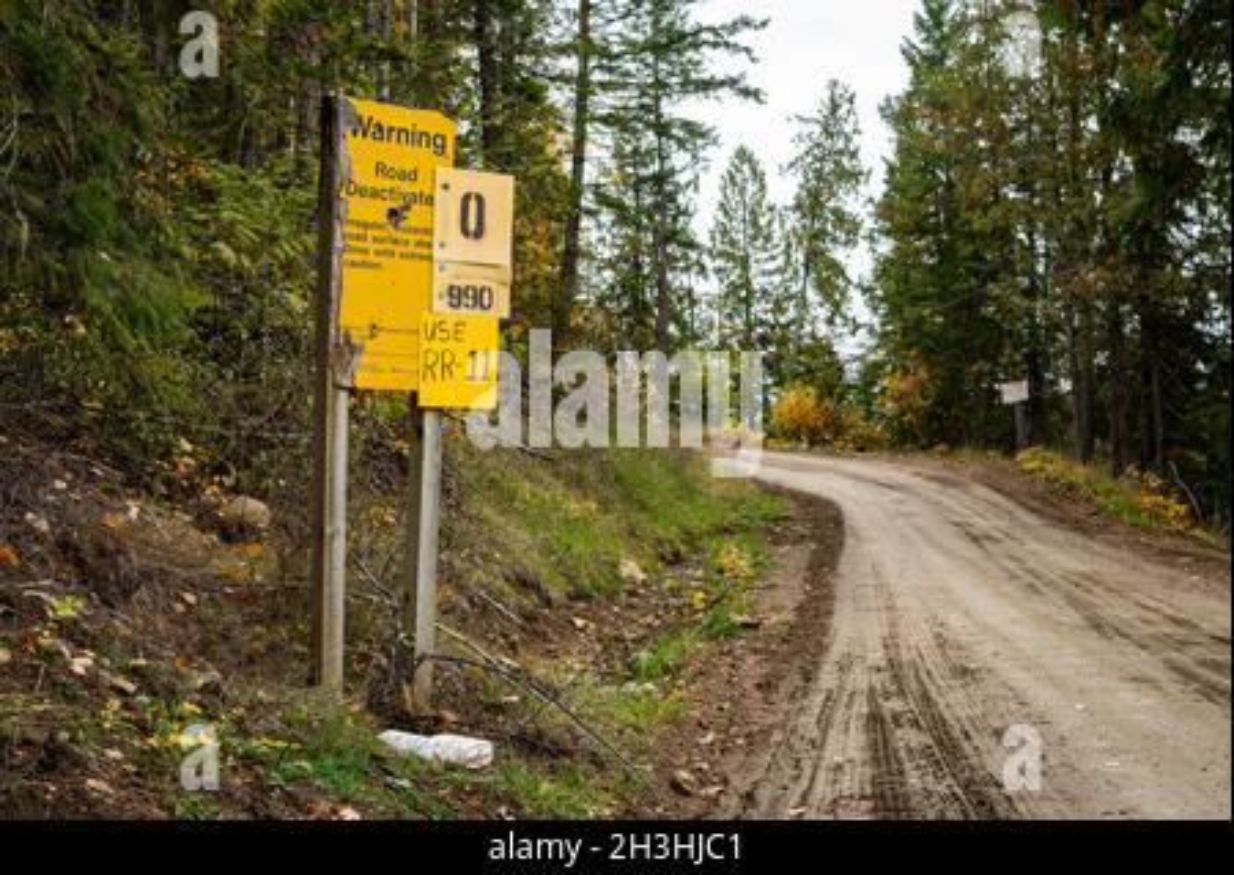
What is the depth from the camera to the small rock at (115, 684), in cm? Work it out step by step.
Edge pixels: (99, 672), (136, 693)
Physical span across the line of sight ~ 19.9 cm
Span in the image = sqrt((136 - 99)**2 + (693 - 672)**2) = 43 px
Focal length ~ 1130 px
Depth = focal length * physical span / span in the image = 1130 * 19.9 / 43 = 523.0 cm
